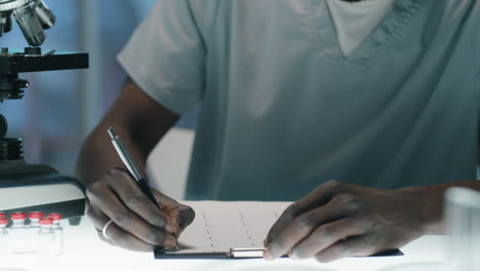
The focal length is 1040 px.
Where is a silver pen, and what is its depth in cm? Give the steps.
Location: (132, 167)
Edge pixels: (109, 128), (177, 248)
Size in the image = √((177 - 109)² + (248 - 128)²) = 138 px
Physical size ≈ 12.7 cm
Depth = focal length · physical size / size in the image = 1040 · 12.7 / 138 = 95.7 cm
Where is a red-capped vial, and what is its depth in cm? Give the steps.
Location: (57, 233)
Edge pixels: (55, 214), (60, 255)
Size in the image = √((60 - 55)² + (255 - 214)²) = 41 px
Physical size ≈ 3.7 cm
Depth = focal length · physical size / size in the image = 1040 · 3.7 / 41 = 93.9 cm
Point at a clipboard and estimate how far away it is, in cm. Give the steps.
Location: (230, 230)
Edge pixels: (154, 250), (402, 253)
Size in the image = √((402 - 154)² + (253 - 250)²) = 248 px
Physical size ≈ 23.2 cm
Depth = focal length · physical size / size in the image = 1040 · 23.2 / 248 = 97.3 cm
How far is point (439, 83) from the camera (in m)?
1.259
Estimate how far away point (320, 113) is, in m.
1.281
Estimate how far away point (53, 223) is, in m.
0.929
